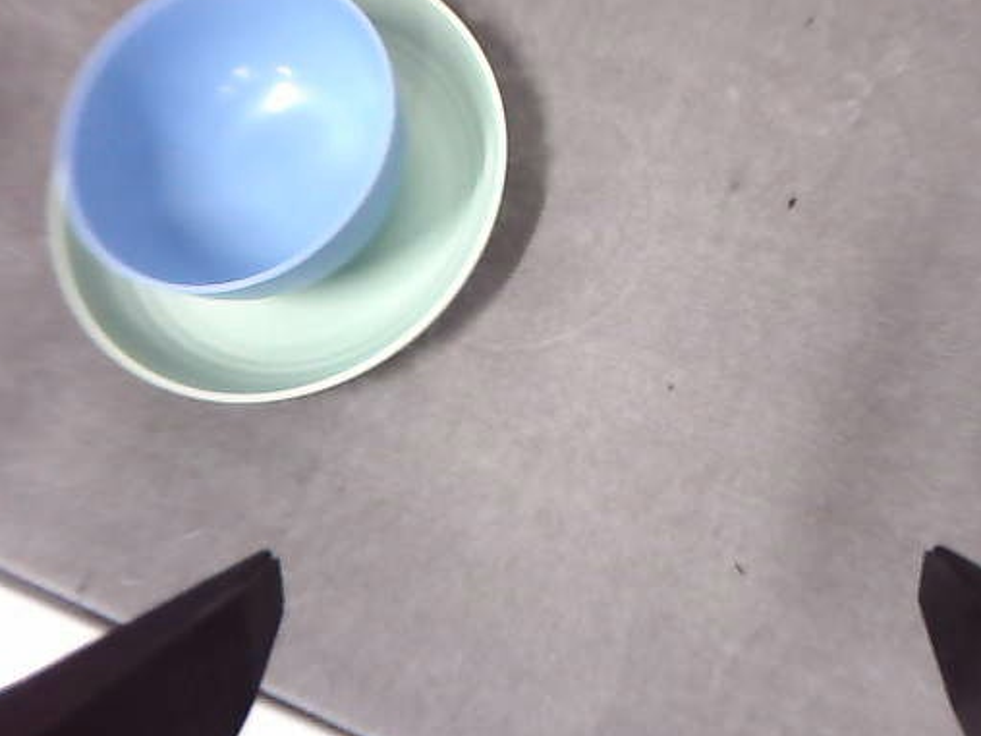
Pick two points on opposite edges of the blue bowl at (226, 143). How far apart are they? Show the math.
Real size ≈ 13.6 cm
Edge pixels: (57, 137), (397, 126)
Apparent size = sqrt((397 - 57)^2 + (137 - 126)^2) = 340 px
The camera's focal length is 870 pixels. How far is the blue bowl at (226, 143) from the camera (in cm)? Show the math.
Distance = focal length * real size / apparent size = 870 * 13.6 / 340 = 34.8 cm
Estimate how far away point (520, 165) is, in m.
0.38
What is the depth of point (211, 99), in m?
0.38
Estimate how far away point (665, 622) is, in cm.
32.4
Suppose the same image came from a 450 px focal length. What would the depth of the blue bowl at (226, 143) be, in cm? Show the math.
Distance = focal length * real size / apparent size = 450 * 13.6 / 340 = 18.0 cm
